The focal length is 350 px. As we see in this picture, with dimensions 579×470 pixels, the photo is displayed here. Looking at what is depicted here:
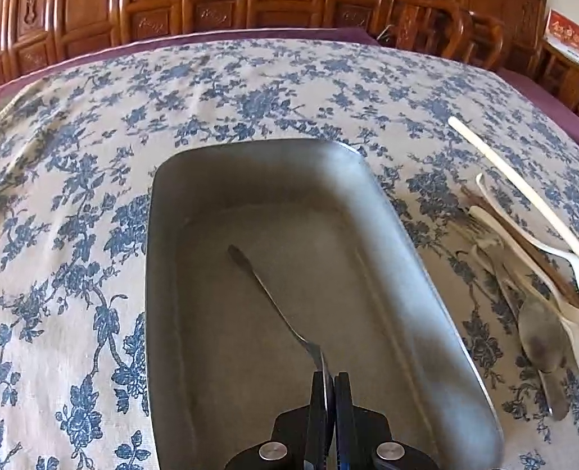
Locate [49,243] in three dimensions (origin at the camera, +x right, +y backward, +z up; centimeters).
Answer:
(-18.0, -21.5, 0.3)

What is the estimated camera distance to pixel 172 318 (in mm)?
174

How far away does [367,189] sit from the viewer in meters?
0.197

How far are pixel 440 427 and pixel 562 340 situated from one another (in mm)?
128

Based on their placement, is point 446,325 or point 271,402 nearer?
point 446,325

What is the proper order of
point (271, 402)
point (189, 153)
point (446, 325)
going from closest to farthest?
point (446, 325), point (271, 402), point (189, 153)

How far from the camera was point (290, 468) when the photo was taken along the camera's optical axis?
0.230 ft

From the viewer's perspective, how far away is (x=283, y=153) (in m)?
0.213

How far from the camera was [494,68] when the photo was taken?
0.715 metres

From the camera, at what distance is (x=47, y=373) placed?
151mm

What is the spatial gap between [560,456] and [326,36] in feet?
3.808

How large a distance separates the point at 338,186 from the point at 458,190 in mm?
129

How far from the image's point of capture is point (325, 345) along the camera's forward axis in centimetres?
17.5

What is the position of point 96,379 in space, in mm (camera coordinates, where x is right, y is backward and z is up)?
(-106, -152, -70)

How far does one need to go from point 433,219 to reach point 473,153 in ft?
0.485

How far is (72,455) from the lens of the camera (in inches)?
4.81

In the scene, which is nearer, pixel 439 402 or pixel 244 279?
pixel 439 402

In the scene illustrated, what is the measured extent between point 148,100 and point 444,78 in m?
0.463

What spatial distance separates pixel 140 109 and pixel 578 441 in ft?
1.617

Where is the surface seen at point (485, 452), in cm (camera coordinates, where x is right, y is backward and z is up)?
(8.1, -10.6, -8.9)

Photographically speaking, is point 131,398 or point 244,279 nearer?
point 131,398

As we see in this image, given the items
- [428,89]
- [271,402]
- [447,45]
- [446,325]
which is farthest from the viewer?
[447,45]

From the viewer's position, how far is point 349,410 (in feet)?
0.289
